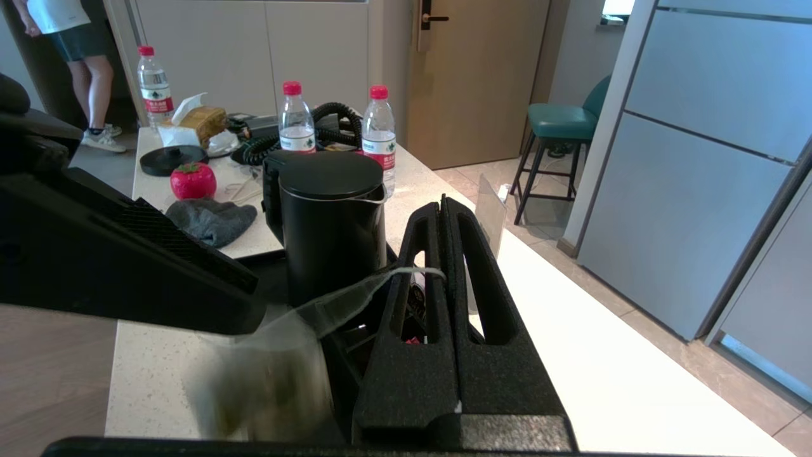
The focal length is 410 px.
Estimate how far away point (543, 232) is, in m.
2.096
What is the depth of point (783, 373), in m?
1.257
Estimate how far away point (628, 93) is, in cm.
151.3
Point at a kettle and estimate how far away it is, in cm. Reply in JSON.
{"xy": [322, 186], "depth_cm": 43.6}
